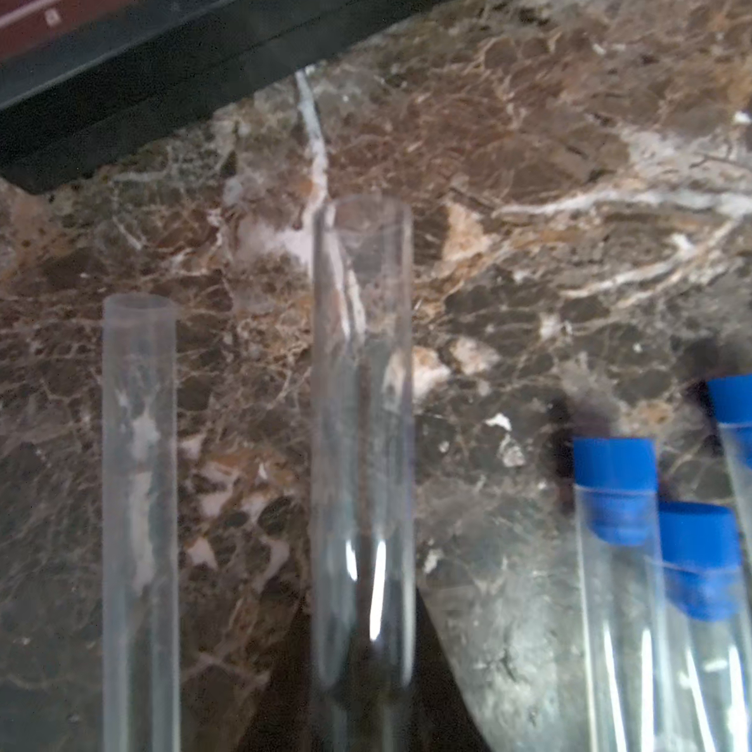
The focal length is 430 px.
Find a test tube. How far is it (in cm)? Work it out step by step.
Position in the image: (709, 631)
Opposite edges: (666, 628), (751, 625)
Apparent size = sqrt((751 - 666)^2 + (628 - 625)^2) = 85 px
Real size ≈ 1.9 cm
Distance = focal length * real size / apparent size = 430 * 1.9 / 85 = 9.6 cm
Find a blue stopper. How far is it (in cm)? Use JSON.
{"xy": [612, 462], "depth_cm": 8.9}
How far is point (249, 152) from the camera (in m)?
0.11
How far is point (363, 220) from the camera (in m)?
0.11
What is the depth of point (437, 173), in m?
0.11
